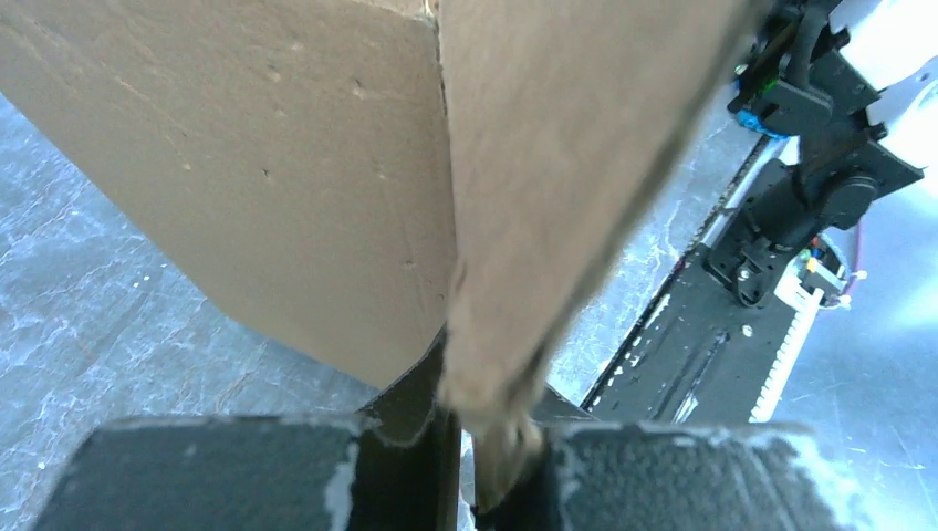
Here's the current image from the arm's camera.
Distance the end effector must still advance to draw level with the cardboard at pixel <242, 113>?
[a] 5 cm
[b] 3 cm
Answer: [b]
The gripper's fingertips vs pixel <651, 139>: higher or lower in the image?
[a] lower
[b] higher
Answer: [a]
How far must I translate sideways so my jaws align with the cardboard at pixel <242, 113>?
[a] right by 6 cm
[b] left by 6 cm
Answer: [b]
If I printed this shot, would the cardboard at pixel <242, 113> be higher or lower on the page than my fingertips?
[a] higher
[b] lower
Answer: [a]
